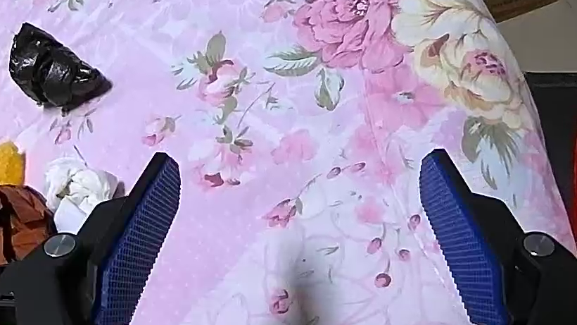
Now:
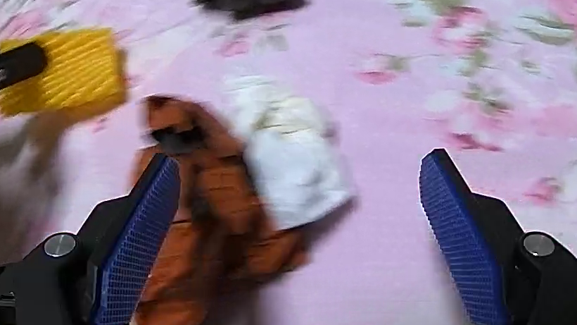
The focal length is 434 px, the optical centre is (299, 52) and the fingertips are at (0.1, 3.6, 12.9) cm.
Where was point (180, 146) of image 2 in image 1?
out of view
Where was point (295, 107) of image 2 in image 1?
[83, 178]
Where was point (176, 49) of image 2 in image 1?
[30, 144]
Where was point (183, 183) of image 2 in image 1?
[3, 243]
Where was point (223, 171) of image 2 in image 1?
[28, 232]
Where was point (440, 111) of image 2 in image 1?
[198, 158]
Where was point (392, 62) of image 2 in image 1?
[166, 123]
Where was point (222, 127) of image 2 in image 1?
[28, 201]
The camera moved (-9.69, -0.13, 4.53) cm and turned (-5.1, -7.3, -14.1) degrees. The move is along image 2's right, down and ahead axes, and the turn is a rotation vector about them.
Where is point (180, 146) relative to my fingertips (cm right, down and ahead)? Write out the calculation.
In image 1: out of view, so can't triangulate
Estimated depth ≈ 14.1 cm
Right of the camera ≈ -4.0 cm
Down from the camera ≈ 3.2 cm
From the fingertips = (right, down, depth) − fingertips = (-4.0, 3.2, 14.1) − (0.1, 3.6, 12.9) = (-4.1, -0.4, 1.2) cm
Between the fingers? maybe
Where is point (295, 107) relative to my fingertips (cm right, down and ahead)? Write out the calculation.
In image 1: (83, 178)
Lens distortion: too large to triangulate
Estimated depth ≈ 17.7 cm
Right of the camera = (x − centre x) × depth ÷ focal length = (295 − 299) × 17.7 ÷ 434 = -0.2 cm
Down from the camera = (y − centre y) × depth ÷ focal length = (107 − 52) × 17.7 ÷ 434 = 2.2 cm
From the fingertips = (right, down, depth) − fingertips = (-0.2, 2.2, 17.7) − (0.1, 3.6, 12.9) = (-0.3, -1.4, 4.8) cm
Between the fingers? no
